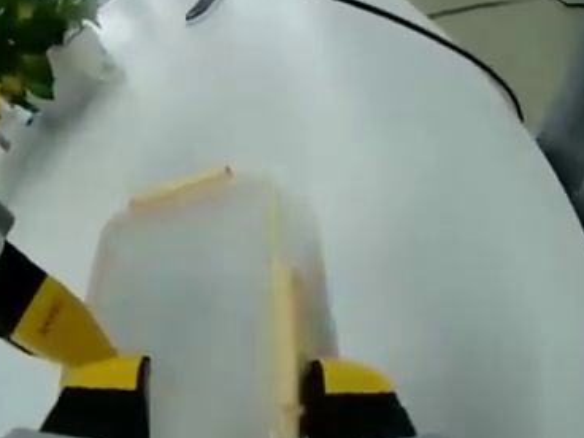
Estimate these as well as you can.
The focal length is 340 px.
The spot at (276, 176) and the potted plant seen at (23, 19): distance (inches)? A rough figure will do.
19 in
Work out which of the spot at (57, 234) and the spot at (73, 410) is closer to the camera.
the spot at (73, 410)
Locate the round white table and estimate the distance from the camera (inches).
(395, 146), 9 in
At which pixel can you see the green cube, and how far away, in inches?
I'd need a view that shows the green cube, and this one doesn't.
